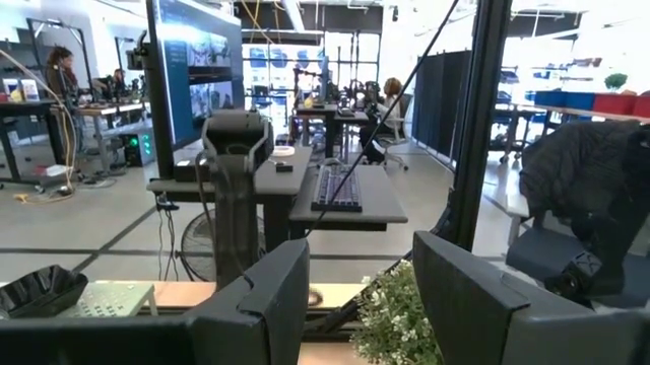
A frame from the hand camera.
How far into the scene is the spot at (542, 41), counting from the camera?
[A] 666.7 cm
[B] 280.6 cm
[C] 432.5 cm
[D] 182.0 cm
[C] 432.5 cm
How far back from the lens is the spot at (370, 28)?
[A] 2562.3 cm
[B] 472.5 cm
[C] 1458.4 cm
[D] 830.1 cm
[B] 472.5 cm
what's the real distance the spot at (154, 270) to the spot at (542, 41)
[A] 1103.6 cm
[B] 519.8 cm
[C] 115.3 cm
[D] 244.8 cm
[B] 519.8 cm
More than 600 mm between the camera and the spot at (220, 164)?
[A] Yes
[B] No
[B] No
